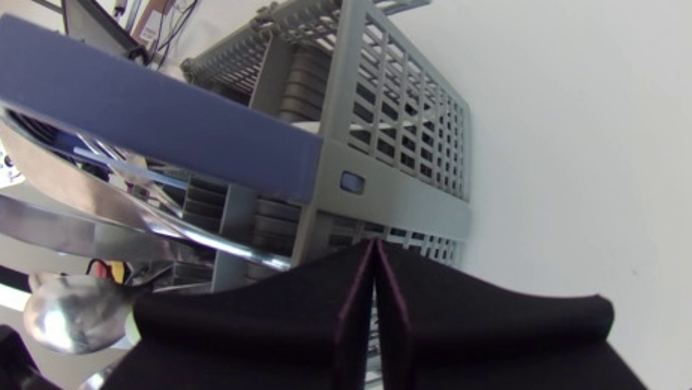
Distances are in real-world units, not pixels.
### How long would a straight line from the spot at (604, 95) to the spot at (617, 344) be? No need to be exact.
128 mm.

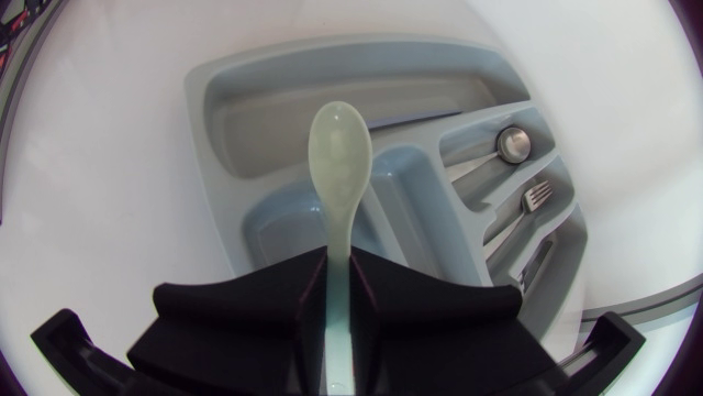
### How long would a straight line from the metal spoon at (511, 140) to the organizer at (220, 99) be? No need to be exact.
290 mm.

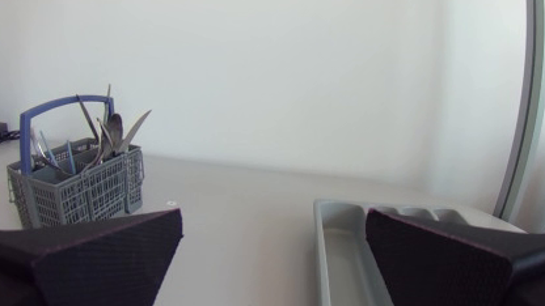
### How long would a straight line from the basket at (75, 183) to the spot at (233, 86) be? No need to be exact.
517 mm.

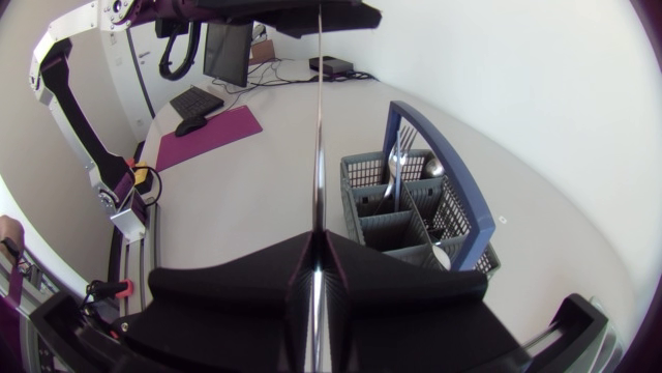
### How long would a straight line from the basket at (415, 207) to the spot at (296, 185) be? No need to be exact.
273 mm.

